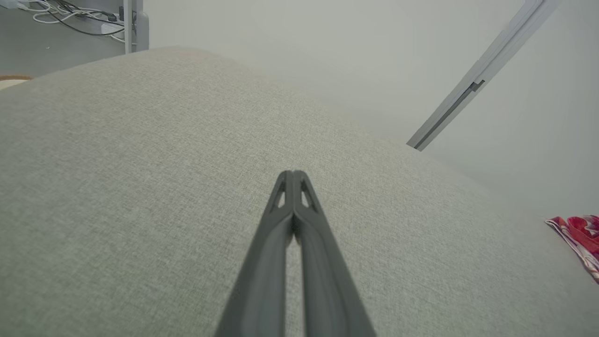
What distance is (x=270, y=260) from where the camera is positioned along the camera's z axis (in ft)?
0.210

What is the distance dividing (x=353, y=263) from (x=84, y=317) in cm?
17.6

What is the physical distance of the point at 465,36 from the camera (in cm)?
56.0

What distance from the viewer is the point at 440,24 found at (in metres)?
0.562

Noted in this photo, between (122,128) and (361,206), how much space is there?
0.805ft

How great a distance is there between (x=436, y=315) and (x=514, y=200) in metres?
0.837

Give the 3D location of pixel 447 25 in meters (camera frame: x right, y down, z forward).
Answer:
(0.369, -0.340, 0.559)

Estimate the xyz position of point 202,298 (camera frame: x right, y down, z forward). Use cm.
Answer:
(-5.9, 8.3, 13.9)

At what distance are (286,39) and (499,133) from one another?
0.691 meters

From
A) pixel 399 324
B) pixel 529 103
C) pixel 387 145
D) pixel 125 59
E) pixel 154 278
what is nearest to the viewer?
pixel 154 278

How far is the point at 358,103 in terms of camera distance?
2.383 feet

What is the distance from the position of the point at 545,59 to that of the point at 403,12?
0.374 metres

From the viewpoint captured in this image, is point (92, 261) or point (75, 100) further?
point (75, 100)

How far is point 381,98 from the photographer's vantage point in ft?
2.285

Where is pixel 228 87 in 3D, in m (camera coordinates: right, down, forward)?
(-0.104, -0.110, 0.340)

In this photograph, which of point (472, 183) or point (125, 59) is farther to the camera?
point (472, 183)

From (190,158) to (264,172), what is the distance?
0.070 m

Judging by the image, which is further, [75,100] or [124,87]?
[124,87]

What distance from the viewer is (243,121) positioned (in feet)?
0.928

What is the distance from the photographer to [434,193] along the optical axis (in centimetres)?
32.2

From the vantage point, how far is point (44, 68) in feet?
2.621

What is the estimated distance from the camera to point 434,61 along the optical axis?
1.994 feet

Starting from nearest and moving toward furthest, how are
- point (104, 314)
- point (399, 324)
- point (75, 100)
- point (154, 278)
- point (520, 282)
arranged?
point (104, 314)
point (154, 278)
point (399, 324)
point (75, 100)
point (520, 282)
